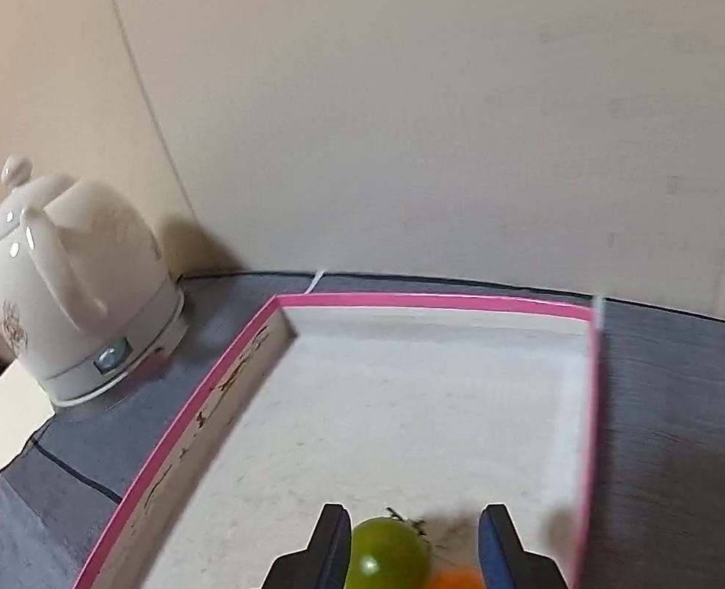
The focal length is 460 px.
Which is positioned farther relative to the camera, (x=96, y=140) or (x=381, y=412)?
(x=96, y=140)

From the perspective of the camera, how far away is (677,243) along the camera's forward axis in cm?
20.4

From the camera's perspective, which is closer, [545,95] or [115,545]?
[115,545]

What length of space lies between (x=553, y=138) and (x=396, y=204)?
0.107m

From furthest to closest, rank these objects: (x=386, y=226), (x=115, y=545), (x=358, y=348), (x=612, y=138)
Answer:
(x=386, y=226) > (x=358, y=348) > (x=612, y=138) > (x=115, y=545)

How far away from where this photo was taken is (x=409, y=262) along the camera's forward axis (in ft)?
1.003

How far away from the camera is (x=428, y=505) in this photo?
169 mm

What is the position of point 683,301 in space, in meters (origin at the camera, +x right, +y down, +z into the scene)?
(0.185, -0.005, 0.218)

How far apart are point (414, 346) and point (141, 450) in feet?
0.583

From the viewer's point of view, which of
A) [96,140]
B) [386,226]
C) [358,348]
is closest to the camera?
[358,348]

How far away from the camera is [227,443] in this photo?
0.754ft

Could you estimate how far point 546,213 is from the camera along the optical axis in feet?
0.781

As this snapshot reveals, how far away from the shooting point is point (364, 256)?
0.321m

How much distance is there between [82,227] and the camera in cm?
26.7

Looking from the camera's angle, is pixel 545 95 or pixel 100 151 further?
pixel 100 151

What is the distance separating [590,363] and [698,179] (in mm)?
117

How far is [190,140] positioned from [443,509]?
318 mm

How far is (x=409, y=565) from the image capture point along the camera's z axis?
12.5cm

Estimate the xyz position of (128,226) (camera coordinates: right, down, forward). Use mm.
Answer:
(-174, -58, 306)

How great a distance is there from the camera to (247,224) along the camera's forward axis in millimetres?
359

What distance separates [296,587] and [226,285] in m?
0.333

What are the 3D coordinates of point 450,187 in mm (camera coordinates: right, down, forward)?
(50, -64, 259)
